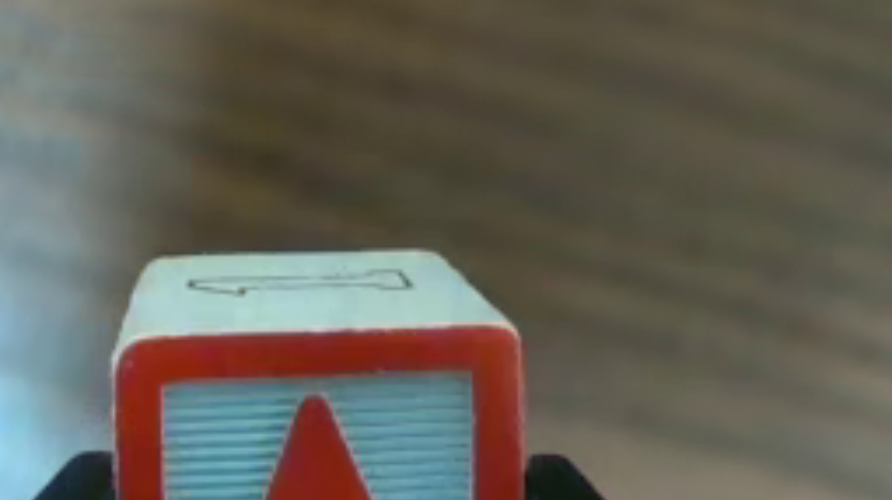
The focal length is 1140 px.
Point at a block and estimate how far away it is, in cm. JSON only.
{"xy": [316, 396], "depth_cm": 7.8}
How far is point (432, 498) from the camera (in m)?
0.08
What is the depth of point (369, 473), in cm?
7.9
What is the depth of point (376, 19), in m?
0.11
